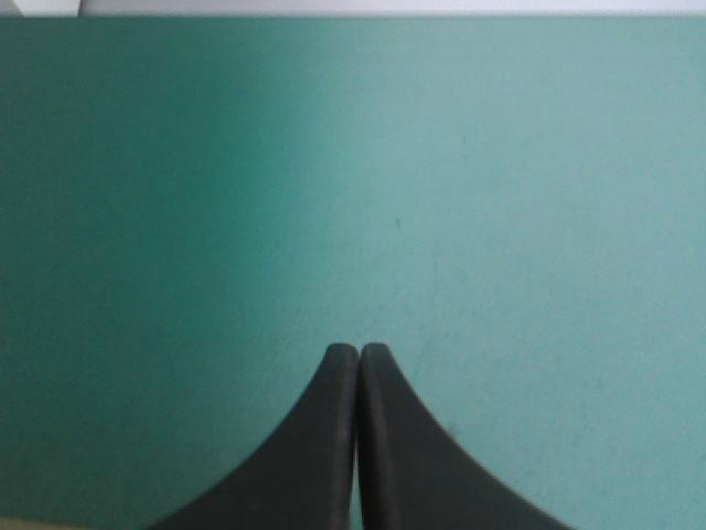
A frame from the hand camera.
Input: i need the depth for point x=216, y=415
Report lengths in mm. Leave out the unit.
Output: 322
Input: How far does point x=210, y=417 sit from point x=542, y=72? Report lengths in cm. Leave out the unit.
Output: 34.2
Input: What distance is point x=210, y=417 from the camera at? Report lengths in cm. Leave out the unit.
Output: 32.2
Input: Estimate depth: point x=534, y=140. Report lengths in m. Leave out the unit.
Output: 0.392
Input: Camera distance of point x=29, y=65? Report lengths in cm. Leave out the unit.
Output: 46.2
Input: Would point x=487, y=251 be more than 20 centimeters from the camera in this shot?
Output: yes
